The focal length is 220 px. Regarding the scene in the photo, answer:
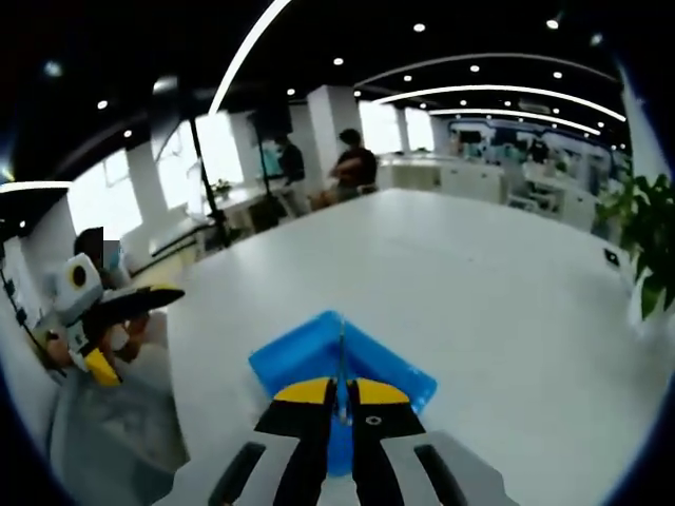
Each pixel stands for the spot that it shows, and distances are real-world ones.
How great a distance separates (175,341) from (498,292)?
61.2 cm

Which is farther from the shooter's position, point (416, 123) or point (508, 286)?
point (416, 123)

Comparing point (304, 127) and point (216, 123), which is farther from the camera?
point (304, 127)

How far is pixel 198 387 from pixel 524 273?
621 millimetres

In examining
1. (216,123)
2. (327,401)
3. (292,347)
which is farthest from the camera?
(216,123)

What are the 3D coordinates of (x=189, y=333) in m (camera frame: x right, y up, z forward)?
(-0.296, -0.126, 0.352)

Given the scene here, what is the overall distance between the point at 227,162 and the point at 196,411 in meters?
4.047

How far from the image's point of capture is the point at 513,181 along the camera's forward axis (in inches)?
50.78

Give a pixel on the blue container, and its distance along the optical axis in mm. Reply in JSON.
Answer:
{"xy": [290, 364], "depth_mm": 262}

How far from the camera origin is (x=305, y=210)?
2.312 metres

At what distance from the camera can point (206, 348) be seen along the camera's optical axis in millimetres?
315

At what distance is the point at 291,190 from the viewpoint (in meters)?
2.140

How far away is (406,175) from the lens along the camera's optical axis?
2827mm

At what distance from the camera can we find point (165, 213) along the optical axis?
2.846 metres

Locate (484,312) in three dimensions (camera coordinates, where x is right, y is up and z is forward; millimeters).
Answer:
(226, -67, 293)

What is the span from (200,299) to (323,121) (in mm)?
3555

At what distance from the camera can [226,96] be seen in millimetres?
2545

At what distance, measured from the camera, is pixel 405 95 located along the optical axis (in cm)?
349.9

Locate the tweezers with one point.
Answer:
[342,364]
